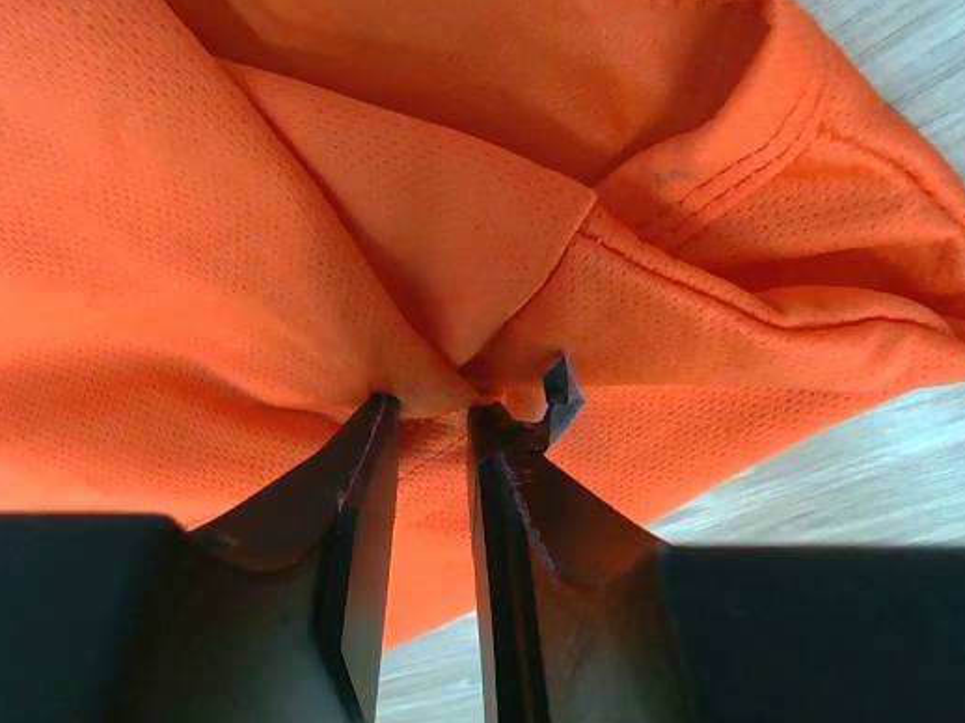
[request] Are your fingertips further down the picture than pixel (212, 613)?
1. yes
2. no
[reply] 2
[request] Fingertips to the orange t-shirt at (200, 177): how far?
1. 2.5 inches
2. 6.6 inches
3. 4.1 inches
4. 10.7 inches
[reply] 1
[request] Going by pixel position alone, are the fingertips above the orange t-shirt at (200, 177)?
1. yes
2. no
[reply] 2
